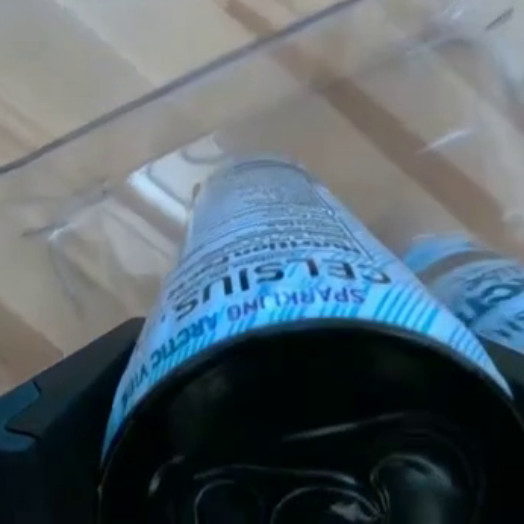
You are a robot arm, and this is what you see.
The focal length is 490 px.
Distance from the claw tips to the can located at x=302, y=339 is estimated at 0.043 meters.
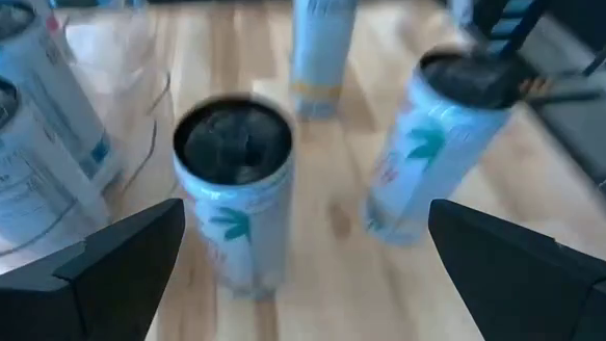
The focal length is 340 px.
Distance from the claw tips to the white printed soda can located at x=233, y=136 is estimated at 0.059 meters.
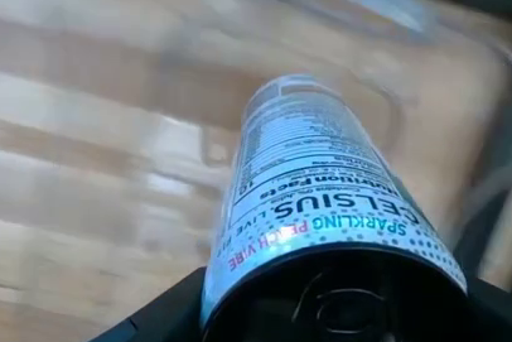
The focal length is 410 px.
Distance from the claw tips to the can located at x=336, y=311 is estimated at 0.032 meters.
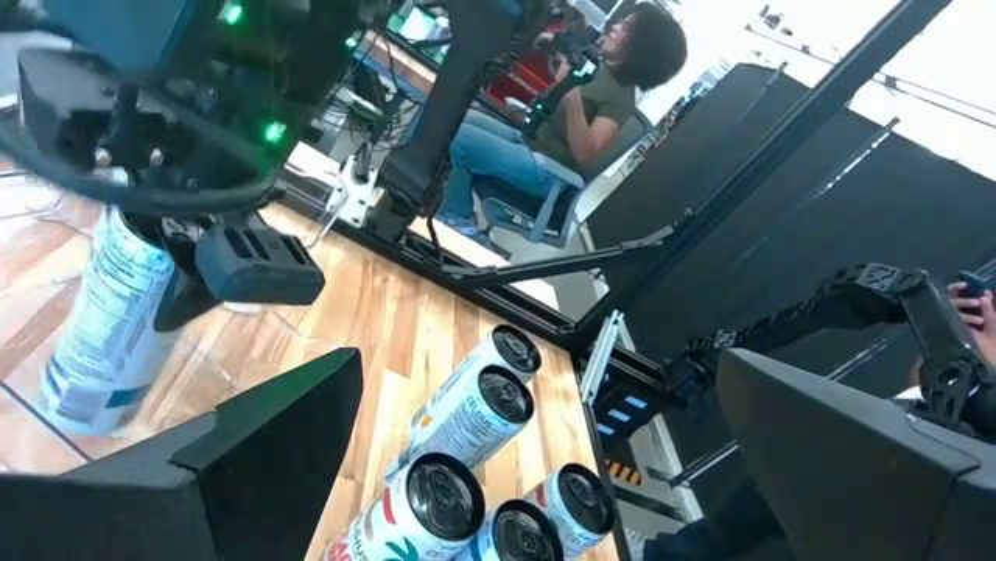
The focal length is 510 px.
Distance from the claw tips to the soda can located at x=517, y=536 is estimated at 0.239 meters.
